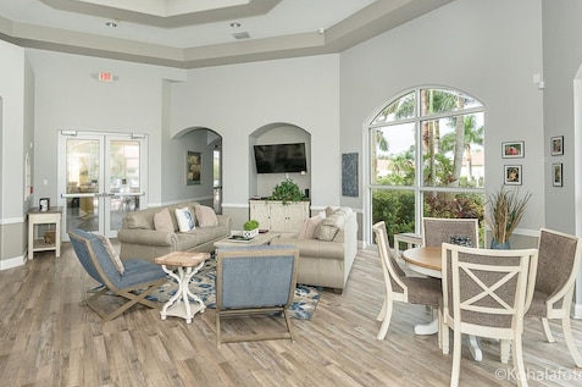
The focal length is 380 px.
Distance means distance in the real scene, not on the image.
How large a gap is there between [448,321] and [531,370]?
75 centimetres

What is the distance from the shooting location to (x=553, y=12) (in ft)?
13.8

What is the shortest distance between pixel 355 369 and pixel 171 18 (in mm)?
5359

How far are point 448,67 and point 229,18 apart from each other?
3.38 meters

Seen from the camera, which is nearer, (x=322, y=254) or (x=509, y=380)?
(x=509, y=380)

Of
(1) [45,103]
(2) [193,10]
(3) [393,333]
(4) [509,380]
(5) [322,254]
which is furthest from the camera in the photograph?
(1) [45,103]

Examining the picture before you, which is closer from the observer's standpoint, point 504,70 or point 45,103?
point 504,70

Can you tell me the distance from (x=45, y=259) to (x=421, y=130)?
6.57 meters

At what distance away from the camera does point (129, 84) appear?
7.44 metres

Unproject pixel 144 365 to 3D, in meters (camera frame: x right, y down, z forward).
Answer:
(-1.12, 1.30, 2.83)

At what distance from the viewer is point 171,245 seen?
5.18 m

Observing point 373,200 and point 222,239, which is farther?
point 373,200

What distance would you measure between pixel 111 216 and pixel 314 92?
489 cm

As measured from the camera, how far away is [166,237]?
5.13 meters

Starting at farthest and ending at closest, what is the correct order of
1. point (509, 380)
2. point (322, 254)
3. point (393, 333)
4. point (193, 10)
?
point (193, 10), point (322, 254), point (393, 333), point (509, 380)

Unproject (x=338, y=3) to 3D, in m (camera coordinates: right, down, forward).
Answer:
(0.71, -2.92, 5.68)

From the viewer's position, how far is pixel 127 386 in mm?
2556

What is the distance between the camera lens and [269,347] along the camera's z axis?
3.22m

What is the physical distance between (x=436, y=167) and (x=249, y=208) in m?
3.76

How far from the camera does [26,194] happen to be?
19.5 ft

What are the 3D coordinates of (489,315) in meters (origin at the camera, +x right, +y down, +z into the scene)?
(1.33, 0.82, 2.74)

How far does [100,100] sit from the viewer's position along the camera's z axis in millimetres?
7176

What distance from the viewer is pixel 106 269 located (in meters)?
3.57
